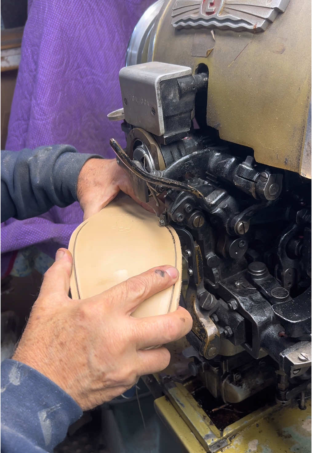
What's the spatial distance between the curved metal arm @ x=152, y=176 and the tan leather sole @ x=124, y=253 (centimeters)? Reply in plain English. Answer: roughly 9cm
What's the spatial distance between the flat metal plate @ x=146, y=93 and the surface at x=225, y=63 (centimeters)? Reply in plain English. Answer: roughly 8cm
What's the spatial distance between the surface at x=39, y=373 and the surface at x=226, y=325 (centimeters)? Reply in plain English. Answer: roughly 20cm
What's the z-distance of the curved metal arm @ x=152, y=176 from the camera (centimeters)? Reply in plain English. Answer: Looks like 61cm.
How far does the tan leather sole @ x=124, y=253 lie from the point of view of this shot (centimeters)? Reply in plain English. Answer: Roughly 65cm.
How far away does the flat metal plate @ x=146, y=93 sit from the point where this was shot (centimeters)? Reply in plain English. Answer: About 62cm.
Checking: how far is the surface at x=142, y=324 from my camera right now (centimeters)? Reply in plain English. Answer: Looks like 58cm.
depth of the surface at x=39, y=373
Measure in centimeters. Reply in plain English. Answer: It's 58cm away.
